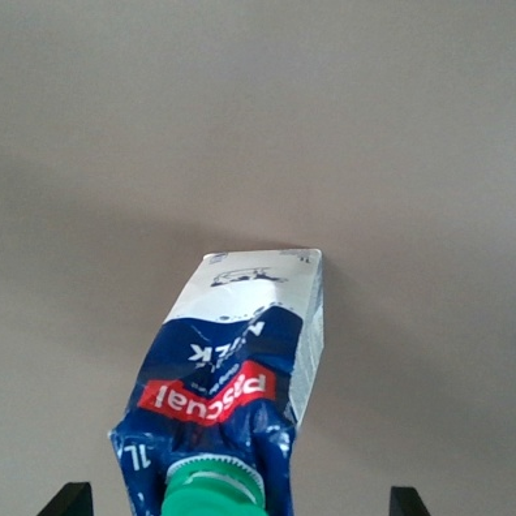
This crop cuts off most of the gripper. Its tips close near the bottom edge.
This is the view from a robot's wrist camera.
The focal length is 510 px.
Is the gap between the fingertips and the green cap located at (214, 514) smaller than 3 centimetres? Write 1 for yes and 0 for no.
1
